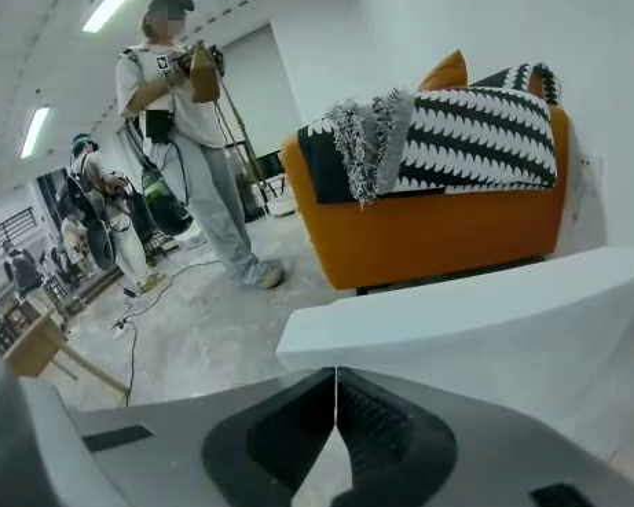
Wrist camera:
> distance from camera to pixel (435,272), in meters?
0.467 meters.
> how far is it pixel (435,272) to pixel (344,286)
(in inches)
9.4 inches.
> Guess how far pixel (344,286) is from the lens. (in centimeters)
53.9 centimeters.
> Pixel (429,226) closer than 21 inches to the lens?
Yes.
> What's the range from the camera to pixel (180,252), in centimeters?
261.2 centimeters.
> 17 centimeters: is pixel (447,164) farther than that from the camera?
Yes.
